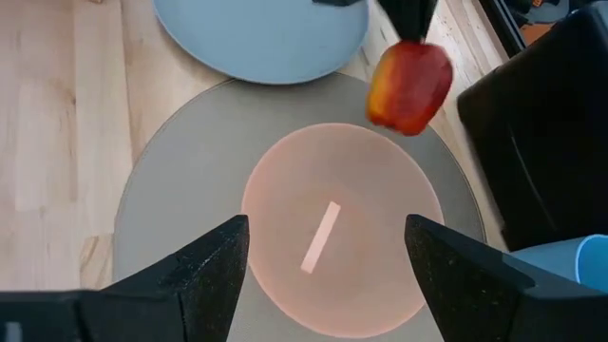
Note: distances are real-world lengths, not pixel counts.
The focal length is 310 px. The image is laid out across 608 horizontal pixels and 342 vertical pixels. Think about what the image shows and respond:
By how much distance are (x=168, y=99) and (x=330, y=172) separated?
0.18 m

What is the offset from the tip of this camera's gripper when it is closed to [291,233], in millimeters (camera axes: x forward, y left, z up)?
(185, 20, -39)

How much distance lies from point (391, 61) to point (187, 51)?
21.3 cm

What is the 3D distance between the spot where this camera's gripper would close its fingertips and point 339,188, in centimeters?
20.7

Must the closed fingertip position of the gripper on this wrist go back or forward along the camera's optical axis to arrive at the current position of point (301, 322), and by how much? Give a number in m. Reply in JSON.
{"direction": "forward", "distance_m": 0.099}

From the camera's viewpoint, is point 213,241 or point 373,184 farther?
point 373,184

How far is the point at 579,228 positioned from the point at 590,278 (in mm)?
45

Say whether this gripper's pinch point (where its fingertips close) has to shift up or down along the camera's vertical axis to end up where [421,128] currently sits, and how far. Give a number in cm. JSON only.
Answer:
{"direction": "up", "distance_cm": 6.3}

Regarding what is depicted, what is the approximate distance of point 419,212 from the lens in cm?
28.4

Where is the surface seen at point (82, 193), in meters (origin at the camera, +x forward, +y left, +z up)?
(0.273, 0.196, -0.018)

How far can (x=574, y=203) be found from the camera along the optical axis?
0.29 m

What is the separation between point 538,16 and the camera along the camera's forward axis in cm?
122.0

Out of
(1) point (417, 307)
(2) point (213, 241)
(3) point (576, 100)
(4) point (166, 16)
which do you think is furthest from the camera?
(4) point (166, 16)

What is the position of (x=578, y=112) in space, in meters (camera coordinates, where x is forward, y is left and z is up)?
(0.282, -0.257, 0.056)

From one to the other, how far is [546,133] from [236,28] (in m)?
0.36

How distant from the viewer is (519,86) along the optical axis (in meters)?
0.33

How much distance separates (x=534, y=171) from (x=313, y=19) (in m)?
0.31

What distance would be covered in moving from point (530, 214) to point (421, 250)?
31.8 centimetres

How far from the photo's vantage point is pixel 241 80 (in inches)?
13.62

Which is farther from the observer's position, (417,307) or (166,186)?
(166,186)

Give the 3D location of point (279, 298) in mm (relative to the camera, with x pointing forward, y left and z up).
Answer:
(216, 15, -89)

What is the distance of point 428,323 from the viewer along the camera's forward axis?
1.000 feet

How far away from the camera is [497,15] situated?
47.7 cm

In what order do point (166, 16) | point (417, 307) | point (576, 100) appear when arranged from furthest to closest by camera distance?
point (166, 16) > point (576, 100) > point (417, 307)

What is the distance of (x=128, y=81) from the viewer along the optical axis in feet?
1.04

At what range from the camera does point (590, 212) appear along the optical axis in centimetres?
27.9

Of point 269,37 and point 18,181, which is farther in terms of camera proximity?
point 269,37
